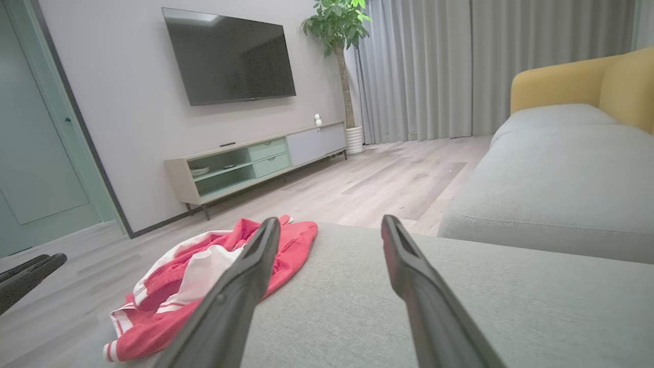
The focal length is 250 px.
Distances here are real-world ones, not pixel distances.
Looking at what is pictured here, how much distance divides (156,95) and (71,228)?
153.9 cm

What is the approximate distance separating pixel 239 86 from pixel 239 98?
111mm

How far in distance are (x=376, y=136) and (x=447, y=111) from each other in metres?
1.114

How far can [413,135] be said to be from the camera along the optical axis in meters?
3.758

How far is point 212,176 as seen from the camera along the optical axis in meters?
1.995

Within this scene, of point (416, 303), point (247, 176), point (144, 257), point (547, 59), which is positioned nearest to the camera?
point (416, 303)

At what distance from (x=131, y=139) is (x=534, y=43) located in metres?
3.965

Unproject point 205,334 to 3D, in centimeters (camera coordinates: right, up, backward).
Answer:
(-3.0, -3.2, -6.1)

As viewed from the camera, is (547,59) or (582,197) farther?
(547,59)

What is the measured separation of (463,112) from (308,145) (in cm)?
213.1

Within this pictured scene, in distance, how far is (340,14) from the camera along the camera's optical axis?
112.79 inches

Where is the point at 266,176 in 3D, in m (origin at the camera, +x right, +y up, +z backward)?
(-0.572, 0.266, -2.362)

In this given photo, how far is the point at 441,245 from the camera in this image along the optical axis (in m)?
0.407

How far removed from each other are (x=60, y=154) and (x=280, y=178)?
198.5cm

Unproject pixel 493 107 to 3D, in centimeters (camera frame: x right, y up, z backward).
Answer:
(204.4, 119.2, -305.3)

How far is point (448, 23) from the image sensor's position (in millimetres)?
2996

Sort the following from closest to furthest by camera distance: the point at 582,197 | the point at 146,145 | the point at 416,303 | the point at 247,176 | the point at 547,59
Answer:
the point at 416,303, the point at 582,197, the point at 146,145, the point at 247,176, the point at 547,59

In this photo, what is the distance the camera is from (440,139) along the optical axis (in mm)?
3445

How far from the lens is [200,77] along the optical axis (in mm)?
2061

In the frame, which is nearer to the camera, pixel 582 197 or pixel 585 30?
pixel 582 197

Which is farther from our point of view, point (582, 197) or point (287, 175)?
point (287, 175)

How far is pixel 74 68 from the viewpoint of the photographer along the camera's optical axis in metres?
1.516

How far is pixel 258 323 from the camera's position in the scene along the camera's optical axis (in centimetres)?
31.1
